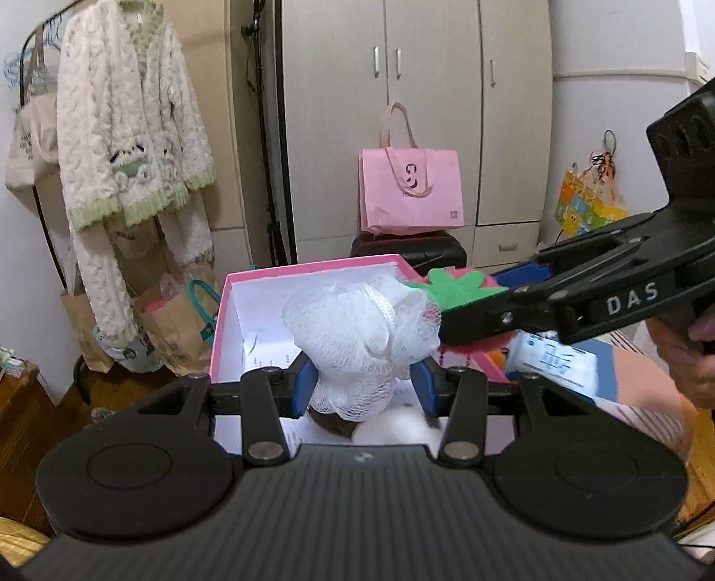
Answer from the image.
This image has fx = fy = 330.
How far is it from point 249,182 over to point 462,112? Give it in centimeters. 81.6 centimetres
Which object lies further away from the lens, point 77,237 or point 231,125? point 231,125
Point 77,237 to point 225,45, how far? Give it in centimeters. 77.9 centimetres
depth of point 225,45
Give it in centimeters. 86.5 centimetres
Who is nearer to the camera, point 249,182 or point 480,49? point 480,49
